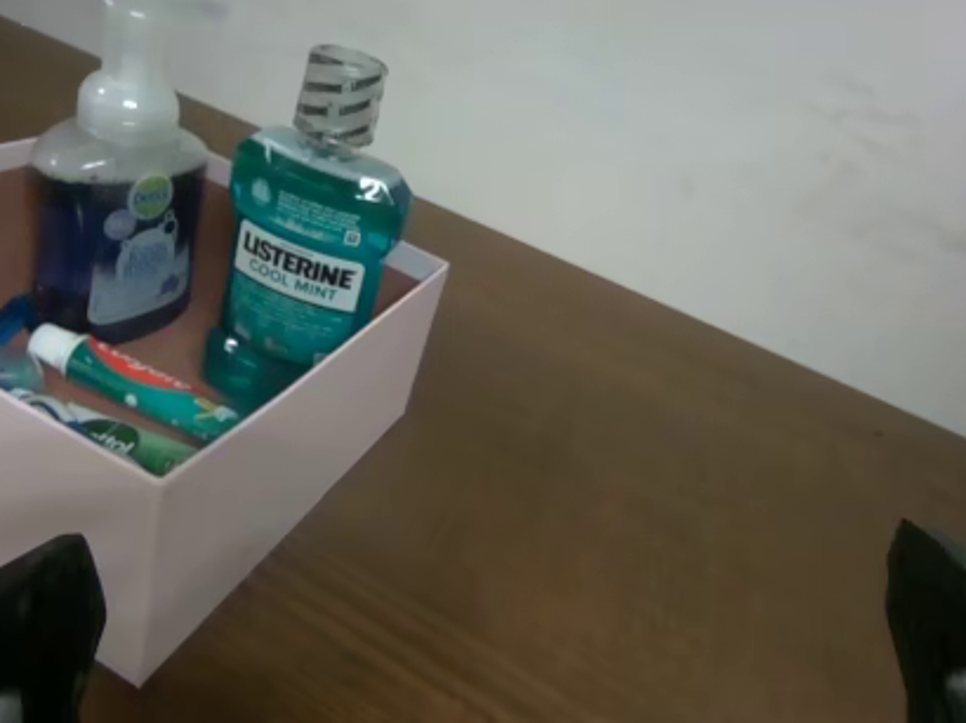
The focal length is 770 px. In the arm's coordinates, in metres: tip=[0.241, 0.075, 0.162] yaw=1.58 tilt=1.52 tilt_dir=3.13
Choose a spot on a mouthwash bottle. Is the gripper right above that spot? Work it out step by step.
Mouthwash bottle: at (305, 250)
Where the gripper would land: below the picture
Gap right in the picture ≈ -0.049 m
Gap up in the picture ≈ 0.227 m
Picture right, in the arm's axes = (cos(yaw), sin(yaw)) = (cos(1.58), sin(1.58)) = (-0.009, 1.000)
Picture up, in the arm's axes = (-sin(yaw), cos(yaw)) = (-1.000, -0.009)
Move = gap right × picture right + gap up × picture up = -0.049 × (-0.009, 1.000) + 0.227 × (-1.000, -0.009) = (-0.227, -0.051) m
Target = tip + move = (0.241, 0.075) + (-0.227, -0.051) = (0.014, 0.024) m
Length of the move = √((-0.227)² + (-0.051)²) = 0.233 m
Lined up (within 0.02 m)? 0.233 ≥ 0.02, so no
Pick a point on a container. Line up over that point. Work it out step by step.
Container: at (298, 429)
Where the gripper would land: below the picture
Gap right in the picture ≈ -0.032 m
Gap up in the picture ≈ 0.149 m
Picture right, in the arm's axes = (cos(yaw), sin(yaw)) = (cos(1.58), sin(1.58)) = (-0.009, 1.000)
Picture up, in the arm's axes = (-sin(yaw), cos(yaw)) = (-1.000, -0.009)
Move = gap right × picture right + gap up × picture up = -0.032 × (-0.009, 1.000) + 0.149 × (-1.000, -0.009) = (-0.149, -0.033) m
Target = tip + move = (0.241, 0.075) + (-0.149, -0.033) = (0.092, 0.042) m
Length of the move = √((-0.149)² + (-0.033)²) = 0.153 m
Lined up already (within 0.02 m)? 0.153 ≥ 0.02, so no
